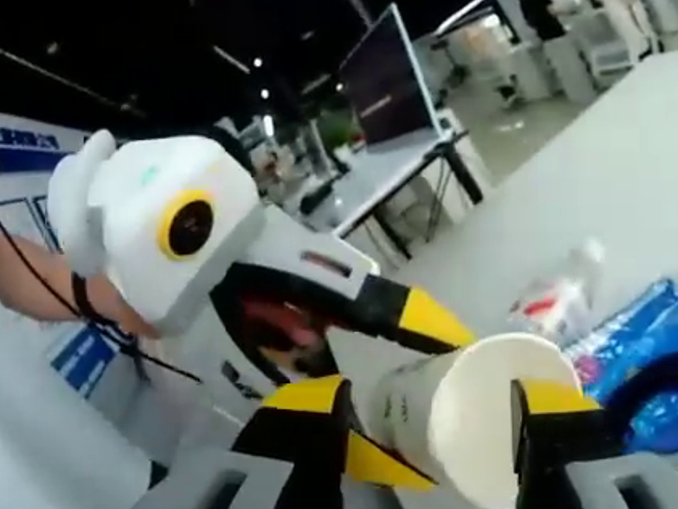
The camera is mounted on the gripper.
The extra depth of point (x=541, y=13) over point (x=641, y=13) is 72.5 centimeters.
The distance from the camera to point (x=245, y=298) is 18.4 centimeters.
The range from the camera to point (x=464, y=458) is 8.9 centimeters.
